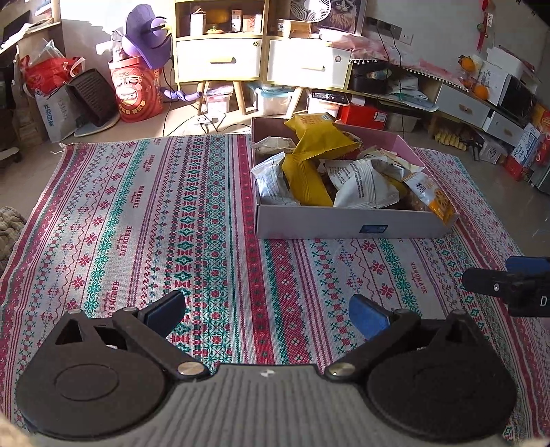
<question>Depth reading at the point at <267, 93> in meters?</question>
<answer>1.091 meters.</answer>
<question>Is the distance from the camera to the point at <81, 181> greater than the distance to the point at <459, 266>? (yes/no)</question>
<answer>Yes.</answer>
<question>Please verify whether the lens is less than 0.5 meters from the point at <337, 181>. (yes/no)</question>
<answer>Yes.</answer>
